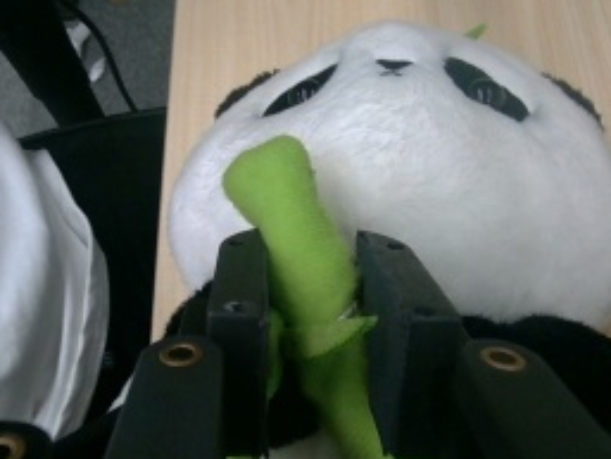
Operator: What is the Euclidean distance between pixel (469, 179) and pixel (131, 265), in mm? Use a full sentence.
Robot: The distance separating pixel (469, 179) and pixel (131, 265) is roughly 283 mm.
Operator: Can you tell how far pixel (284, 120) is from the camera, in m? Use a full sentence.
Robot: From the viewpoint of this photo, pixel (284, 120) is 0.150 m away.
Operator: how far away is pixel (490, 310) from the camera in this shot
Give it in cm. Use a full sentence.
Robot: In this image, the depth of pixel (490, 310) is roughly 12.7 cm.
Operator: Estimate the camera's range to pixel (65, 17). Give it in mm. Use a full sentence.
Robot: From where the picture was taken, pixel (65, 17) is about 1148 mm away.
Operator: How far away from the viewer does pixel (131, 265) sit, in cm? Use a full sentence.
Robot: In this image, the depth of pixel (131, 265) is roughly 35.9 cm.
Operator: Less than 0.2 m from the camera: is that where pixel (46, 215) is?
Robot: no
